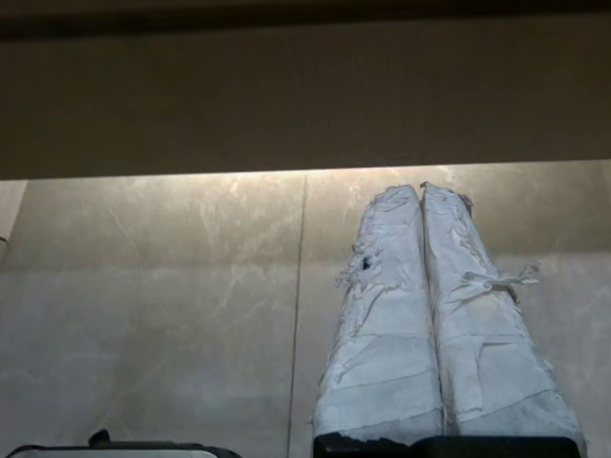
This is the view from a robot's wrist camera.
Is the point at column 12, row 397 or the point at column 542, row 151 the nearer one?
point at column 542, row 151
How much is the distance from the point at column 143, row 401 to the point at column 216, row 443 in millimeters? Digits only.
137
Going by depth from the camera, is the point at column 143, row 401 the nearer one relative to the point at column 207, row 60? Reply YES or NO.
NO
